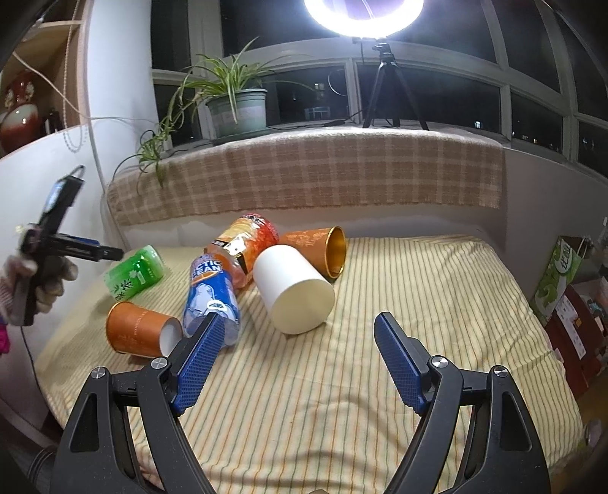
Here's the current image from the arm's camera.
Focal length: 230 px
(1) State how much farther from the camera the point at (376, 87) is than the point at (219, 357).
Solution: 111 millimetres
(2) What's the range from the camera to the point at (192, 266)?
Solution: 300 millimetres
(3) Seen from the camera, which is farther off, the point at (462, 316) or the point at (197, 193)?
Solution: The point at (197, 193)
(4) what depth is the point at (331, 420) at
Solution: 162 millimetres
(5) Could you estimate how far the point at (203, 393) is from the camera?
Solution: 194 millimetres
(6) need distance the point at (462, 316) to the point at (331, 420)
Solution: 195 millimetres
